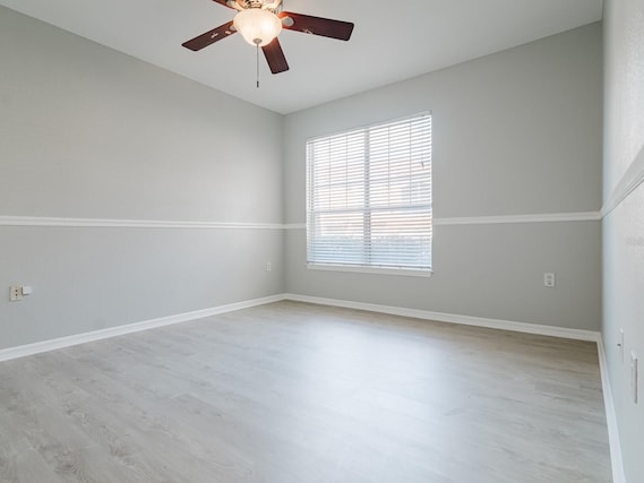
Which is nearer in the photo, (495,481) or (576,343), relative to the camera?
(495,481)

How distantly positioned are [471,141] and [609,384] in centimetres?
231

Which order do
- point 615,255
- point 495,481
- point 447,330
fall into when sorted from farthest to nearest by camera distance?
point 447,330, point 615,255, point 495,481

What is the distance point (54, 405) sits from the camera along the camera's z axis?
5.89 ft

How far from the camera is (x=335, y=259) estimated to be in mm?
4520

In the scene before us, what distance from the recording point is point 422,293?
3.78 m

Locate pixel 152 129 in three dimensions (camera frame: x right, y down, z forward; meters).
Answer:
(-1.67, -1.10, 3.41)

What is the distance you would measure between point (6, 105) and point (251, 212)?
2.53 m

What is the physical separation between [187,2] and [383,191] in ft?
8.47

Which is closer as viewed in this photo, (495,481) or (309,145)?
(495,481)

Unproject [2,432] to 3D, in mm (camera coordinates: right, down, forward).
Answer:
(-1449, 868, 1541)

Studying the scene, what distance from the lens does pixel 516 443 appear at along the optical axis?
1520 mm

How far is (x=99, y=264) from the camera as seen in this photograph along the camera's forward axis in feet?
9.92

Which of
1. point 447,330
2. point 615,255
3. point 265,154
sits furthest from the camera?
point 265,154

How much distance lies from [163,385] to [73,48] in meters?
2.82

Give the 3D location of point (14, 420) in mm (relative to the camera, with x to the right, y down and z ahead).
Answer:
(-1491, 865, 1646)

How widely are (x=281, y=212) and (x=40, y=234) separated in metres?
2.82

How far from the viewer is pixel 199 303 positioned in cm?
385

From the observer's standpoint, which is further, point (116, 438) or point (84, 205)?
point (84, 205)

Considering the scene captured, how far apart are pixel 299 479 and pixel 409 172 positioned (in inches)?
128

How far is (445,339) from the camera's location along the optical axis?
2.99m

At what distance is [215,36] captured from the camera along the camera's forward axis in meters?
2.26

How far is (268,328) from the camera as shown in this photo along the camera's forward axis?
3346 mm
